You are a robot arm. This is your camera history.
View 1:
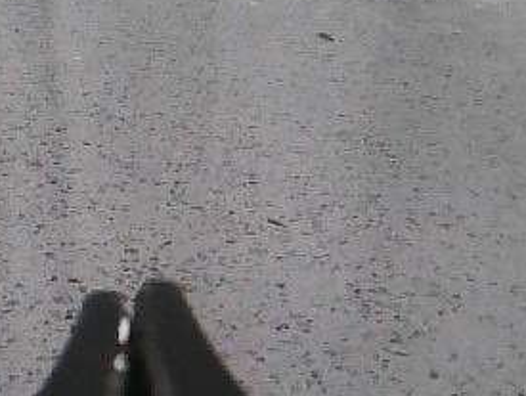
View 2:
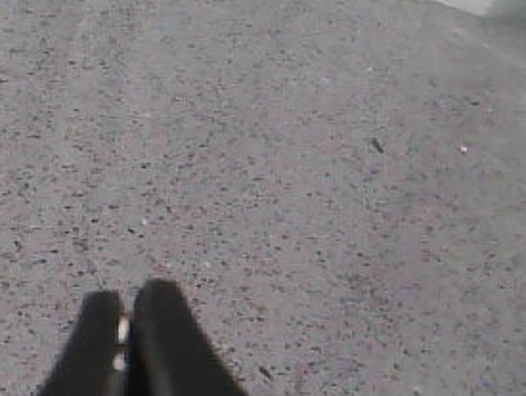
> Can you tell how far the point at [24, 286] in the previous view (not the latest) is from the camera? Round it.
10 inches.
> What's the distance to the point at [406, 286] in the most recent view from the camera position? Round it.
17 inches.
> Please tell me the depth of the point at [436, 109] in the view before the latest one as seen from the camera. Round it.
16 inches.
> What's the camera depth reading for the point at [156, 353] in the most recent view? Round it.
4 inches.
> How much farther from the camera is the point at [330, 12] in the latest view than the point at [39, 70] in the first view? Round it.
8 inches.
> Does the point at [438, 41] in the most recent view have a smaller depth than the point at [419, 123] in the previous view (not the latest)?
Nope.
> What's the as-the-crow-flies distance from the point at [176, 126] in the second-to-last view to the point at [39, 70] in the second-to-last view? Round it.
3 inches.
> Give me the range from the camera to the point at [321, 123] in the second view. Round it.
20 inches.
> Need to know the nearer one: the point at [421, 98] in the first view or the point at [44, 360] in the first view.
The point at [44, 360] in the first view.
